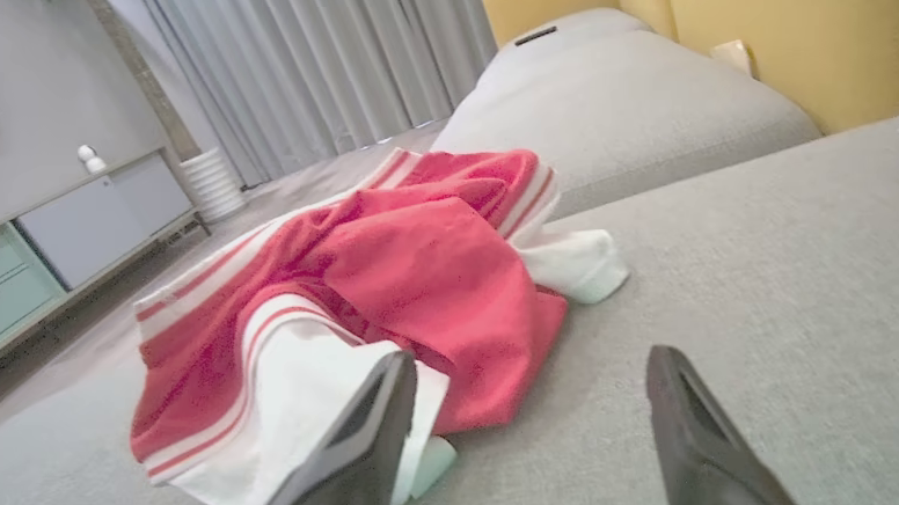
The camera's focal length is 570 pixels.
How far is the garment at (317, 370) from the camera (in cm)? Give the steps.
Actual span ≈ 22.1 cm
Edge pixels: (152, 478), (542, 226)
Apparent span = √((542 - 152)² + (478 - 226)²) = 464 px
Distance from the camera = focal length · actual span / apparent span = 570 · 22.1 / 464 = 27.1 cm
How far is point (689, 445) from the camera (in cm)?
8.5
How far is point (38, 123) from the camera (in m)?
2.649
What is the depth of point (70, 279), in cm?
220.5
